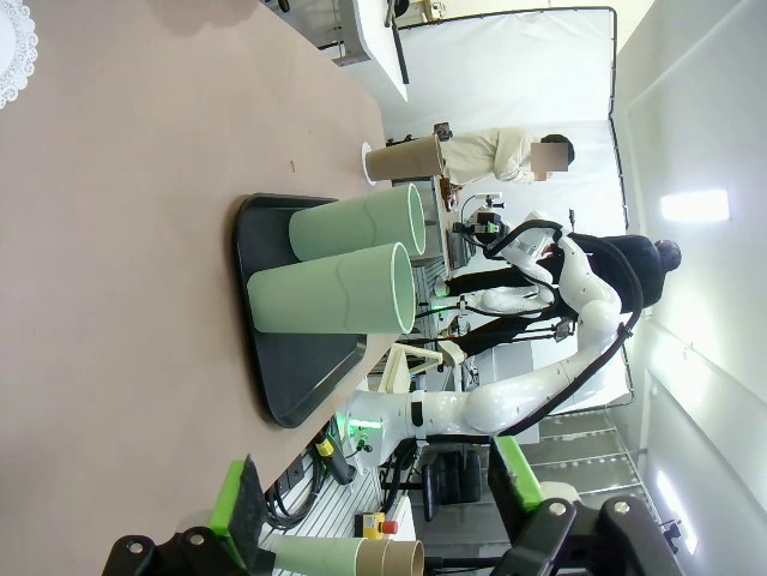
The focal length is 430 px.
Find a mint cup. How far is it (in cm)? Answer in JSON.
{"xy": [355, 293], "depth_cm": 36.9}
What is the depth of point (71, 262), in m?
0.220
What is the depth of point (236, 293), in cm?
41.0
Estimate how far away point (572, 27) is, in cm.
283.1
